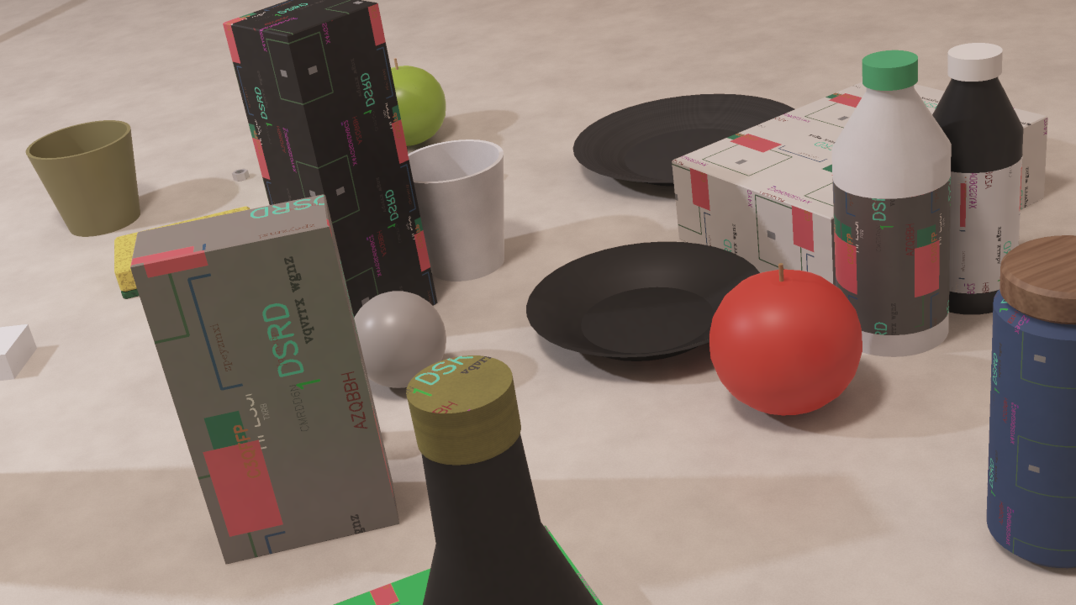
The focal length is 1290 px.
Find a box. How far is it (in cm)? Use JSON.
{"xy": [267, 376], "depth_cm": 63.5}
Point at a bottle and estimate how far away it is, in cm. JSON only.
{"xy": [894, 212], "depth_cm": 72.2}
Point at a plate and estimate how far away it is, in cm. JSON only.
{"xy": [667, 133], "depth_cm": 112.4}
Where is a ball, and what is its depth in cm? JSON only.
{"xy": [399, 337], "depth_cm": 77.7}
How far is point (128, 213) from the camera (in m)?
1.114
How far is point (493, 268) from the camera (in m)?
0.938
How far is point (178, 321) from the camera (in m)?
0.613
